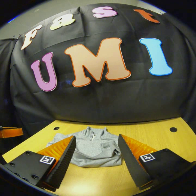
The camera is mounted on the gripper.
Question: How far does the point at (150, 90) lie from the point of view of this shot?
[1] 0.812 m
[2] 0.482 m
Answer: [2]

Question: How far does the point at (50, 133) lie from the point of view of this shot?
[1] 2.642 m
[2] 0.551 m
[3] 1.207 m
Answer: [2]

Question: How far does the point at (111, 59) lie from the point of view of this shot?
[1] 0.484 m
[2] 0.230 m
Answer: [1]

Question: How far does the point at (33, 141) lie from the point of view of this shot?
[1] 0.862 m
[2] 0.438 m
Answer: [2]

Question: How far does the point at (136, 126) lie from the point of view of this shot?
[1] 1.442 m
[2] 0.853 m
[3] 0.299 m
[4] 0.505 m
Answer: [4]

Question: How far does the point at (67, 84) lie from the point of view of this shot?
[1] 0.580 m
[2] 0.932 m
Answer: [1]

